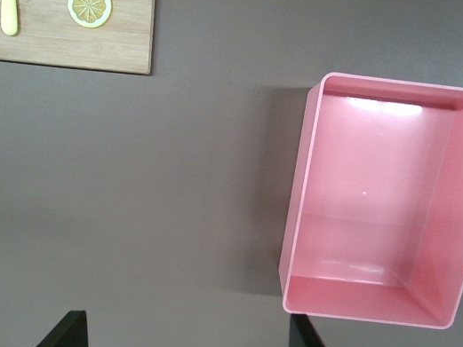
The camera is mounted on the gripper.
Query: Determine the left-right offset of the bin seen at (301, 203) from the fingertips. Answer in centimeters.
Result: right: 12.4 cm
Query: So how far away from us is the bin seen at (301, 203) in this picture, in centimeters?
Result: 43.8 cm
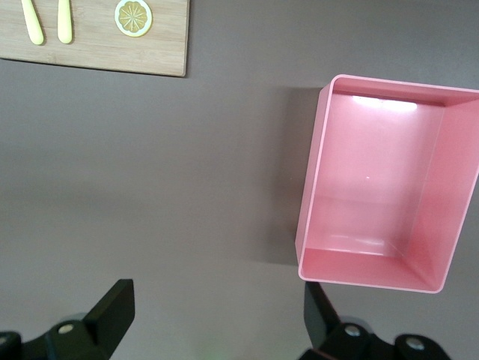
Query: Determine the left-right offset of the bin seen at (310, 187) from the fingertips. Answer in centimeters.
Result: right: 12.5 cm
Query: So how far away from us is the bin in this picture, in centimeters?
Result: 46.5 cm
